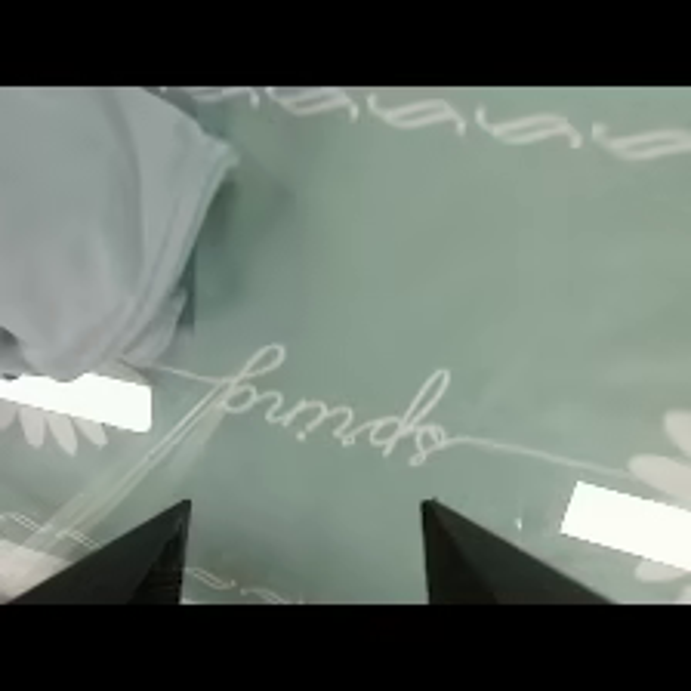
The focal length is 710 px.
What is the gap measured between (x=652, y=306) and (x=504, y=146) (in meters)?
0.076

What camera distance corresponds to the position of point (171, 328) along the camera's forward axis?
31.3cm

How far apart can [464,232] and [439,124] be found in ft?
0.125

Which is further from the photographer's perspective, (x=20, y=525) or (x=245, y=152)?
(x=20, y=525)

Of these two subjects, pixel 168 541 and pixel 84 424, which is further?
pixel 84 424

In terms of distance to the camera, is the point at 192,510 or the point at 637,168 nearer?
the point at 637,168

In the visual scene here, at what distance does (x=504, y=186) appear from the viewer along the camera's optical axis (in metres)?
0.243

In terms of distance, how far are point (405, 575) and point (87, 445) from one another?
0.173 metres

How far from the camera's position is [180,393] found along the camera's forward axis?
33.0 centimetres

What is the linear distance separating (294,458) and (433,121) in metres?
0.158

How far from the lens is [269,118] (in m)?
0.258

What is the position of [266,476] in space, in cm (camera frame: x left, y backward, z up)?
(1.6, -33.7, -4.4)

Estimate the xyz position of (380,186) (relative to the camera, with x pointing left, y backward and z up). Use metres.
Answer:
(-0.029, -0.256, 0.071)

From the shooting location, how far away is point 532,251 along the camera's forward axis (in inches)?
9.82

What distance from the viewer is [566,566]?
0.307 metres

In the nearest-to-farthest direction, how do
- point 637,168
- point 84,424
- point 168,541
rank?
point 168,541 < point 637,168 < point 84,424

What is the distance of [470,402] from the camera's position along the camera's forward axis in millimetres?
285

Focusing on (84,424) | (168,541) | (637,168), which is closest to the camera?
(168,541)

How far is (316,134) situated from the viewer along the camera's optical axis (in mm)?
255

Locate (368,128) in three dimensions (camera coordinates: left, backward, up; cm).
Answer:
(-2.4, -24.9, 9.0)

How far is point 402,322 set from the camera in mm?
277

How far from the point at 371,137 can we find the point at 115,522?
24.6 centimetres
